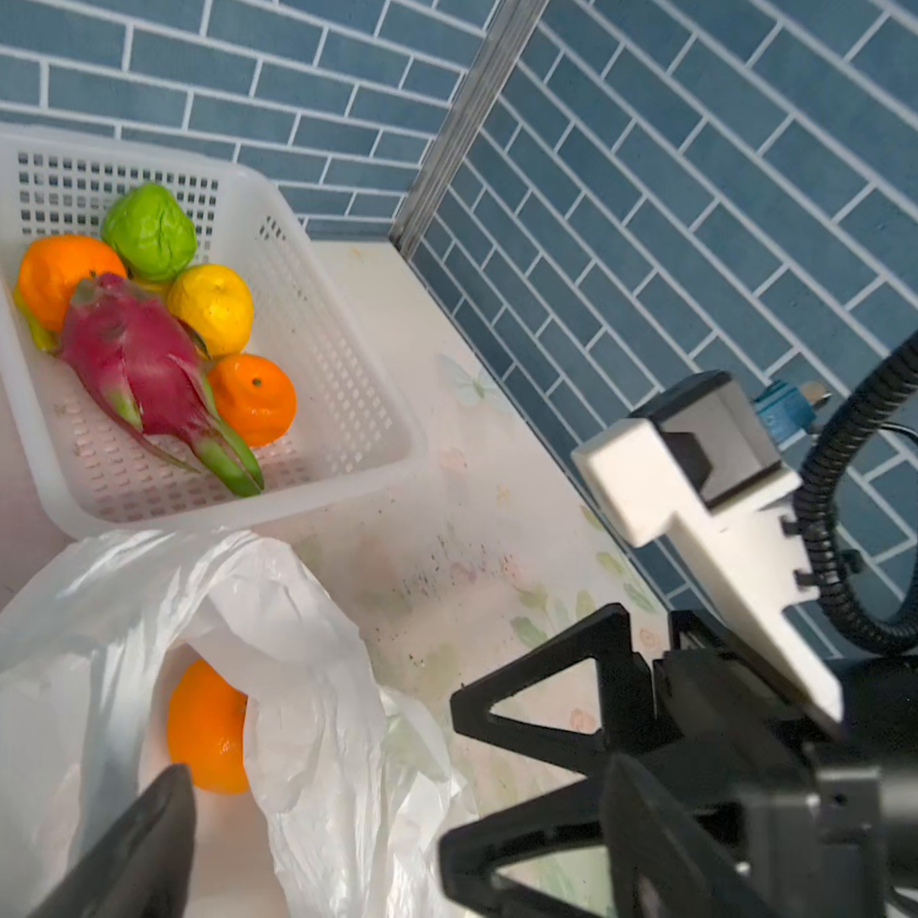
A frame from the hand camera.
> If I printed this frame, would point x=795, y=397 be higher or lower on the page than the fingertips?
higher
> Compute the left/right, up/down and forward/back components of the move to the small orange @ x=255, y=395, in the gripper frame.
left by 10.7 cm, down by 7.7 cm, forward by 37.3 cm
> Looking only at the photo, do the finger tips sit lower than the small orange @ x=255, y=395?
yep
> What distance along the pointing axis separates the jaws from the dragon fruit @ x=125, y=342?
31.9 cm
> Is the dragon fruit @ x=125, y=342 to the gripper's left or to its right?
left
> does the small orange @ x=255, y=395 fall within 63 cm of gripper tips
yep
